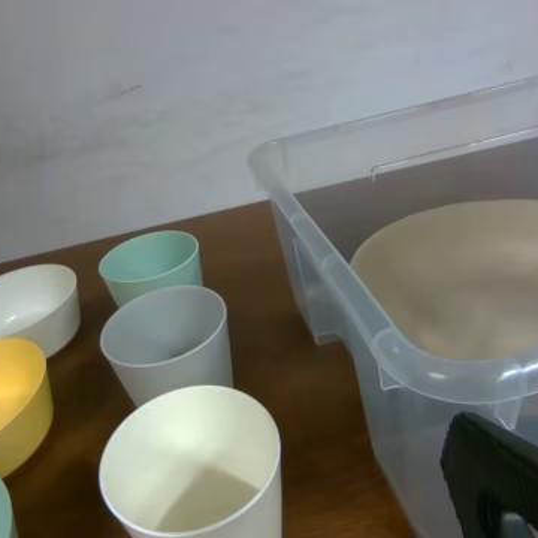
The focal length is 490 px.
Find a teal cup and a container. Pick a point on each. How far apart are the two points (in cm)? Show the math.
Teal cup: at (151, 262), depth ≈ 39.9 cm
Container: at (537, 139), depth ≈ 39.0 cm
Gap in the image plane ≈ 32.9 cm
Depth gap = 39.9 - 39.0 = 0.9 cm
Straight-line distance = √(gap in the image plane² + depth gap²) = √(32.9² + 0.9²) = 32.9 cm
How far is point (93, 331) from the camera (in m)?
0.447
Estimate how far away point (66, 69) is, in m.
0.536
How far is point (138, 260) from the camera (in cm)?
39.6
